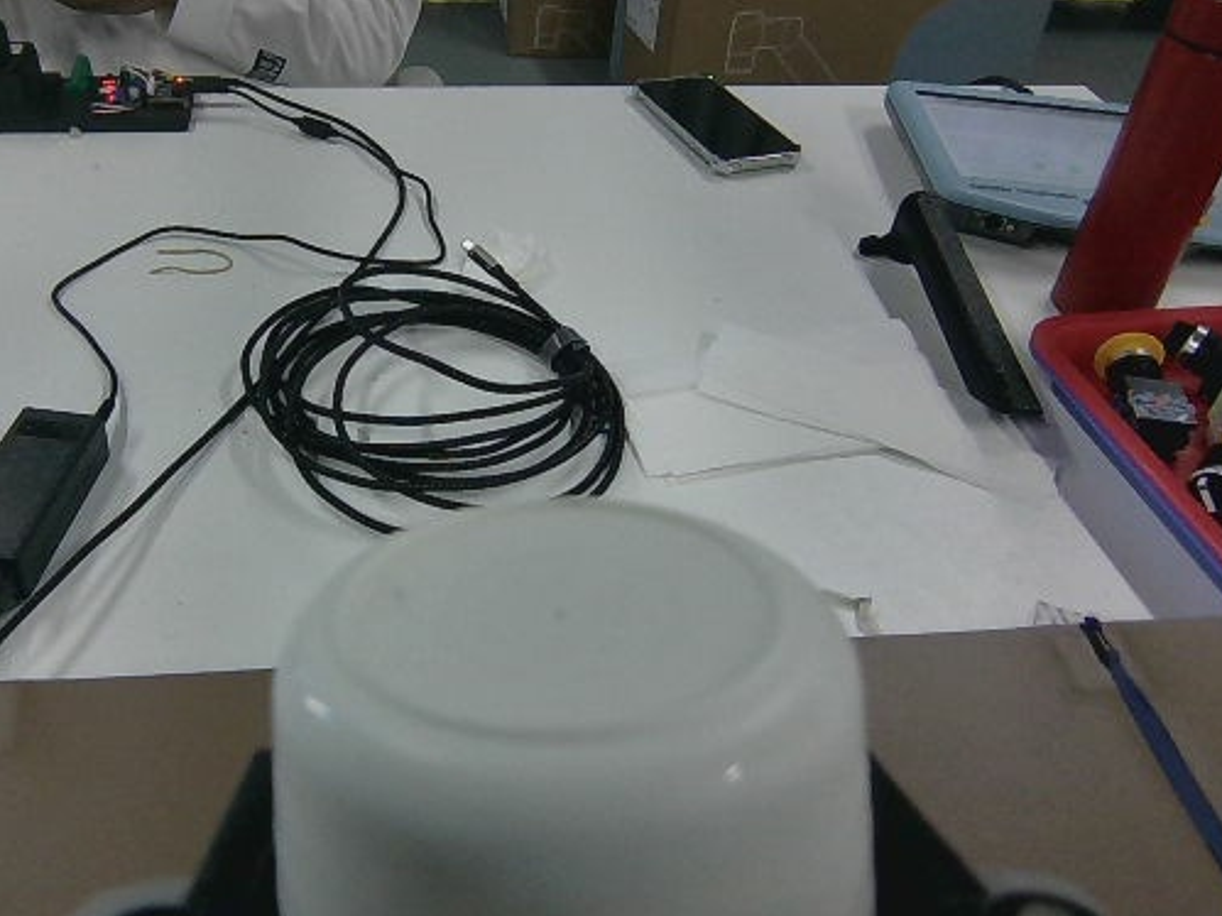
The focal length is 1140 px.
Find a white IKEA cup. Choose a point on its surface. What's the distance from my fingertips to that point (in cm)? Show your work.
Where the fingertips would meet: at (556, 799), depth ≈ 16.0 cm
White IKEA cup: at (566, 709), depth ≈ 10.2 cm
Ahead = object depth - fingertip depth = 10.2 - 16.0 = -5.8 cm
Right of the fingertips ≈ -0.3 cm
Down from the fingertips ≈ -2.9 cm
Distance = √(ahead² + right² + down²) = √((-5.8)² + (-0.3)² + (-2.9)²) = 6.5 cm
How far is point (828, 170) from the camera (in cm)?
92.0
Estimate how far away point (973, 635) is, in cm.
45.4
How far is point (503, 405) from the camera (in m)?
0.67
